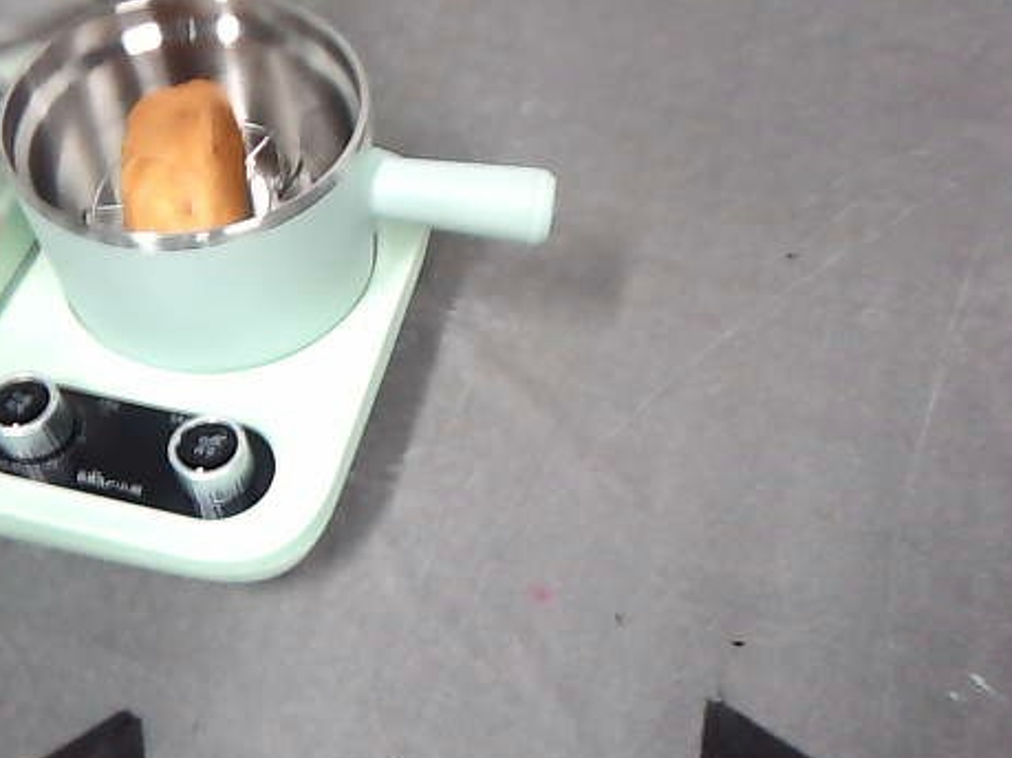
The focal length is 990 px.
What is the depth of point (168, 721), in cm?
43.2
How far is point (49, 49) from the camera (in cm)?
42.9
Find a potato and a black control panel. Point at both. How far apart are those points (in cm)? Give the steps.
Potato: at (186, 155), depth ≈ 41.3 cm
Black control panel: at (120, 452), depth ≈ 43.6 cm
Difference across the image ≈ 12.7 cm
Depth difference = 43.6 - 41.3 = 2.3 cm
Distance = √(difference across the image² + depth difference²) = √(12.7² + 2.3²) = 12.9 cm
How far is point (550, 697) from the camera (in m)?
0.436
